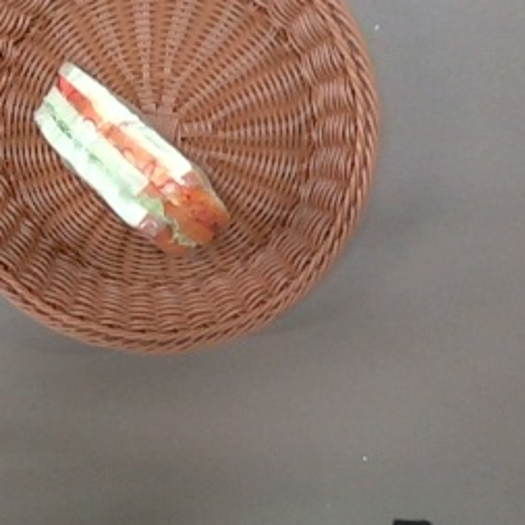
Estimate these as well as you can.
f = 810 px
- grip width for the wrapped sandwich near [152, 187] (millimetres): 48
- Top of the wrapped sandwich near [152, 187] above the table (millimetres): 137
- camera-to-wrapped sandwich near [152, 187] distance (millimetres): 451
